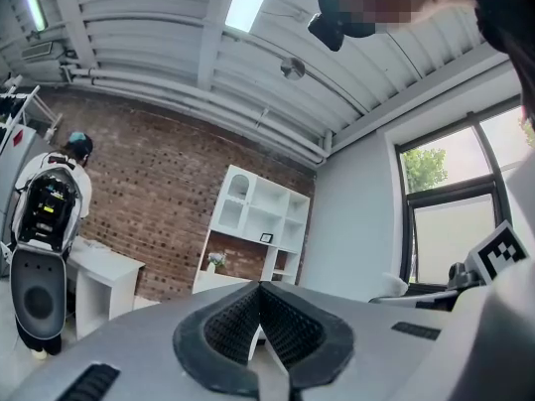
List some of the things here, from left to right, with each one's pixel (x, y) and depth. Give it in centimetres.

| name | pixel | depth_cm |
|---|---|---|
| white desk | [205, 280] | 126.1 |
| white shelf cabinet | [249, 206] | 140.8 |

